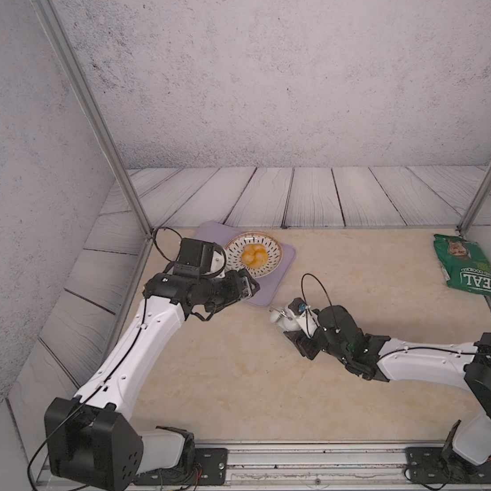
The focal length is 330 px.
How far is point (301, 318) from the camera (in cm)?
73.2
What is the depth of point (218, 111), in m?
0.94
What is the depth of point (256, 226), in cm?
127.1
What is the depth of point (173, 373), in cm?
88.8
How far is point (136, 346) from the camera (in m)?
0.47
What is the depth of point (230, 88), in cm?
89.6
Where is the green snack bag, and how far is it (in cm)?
(466, 267), 106.0 cm
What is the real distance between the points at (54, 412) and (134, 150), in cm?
83.3
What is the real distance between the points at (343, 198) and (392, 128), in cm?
27.8
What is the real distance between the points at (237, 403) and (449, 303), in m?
0.69
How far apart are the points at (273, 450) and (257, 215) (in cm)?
75.4
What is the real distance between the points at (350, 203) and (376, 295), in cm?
33.9
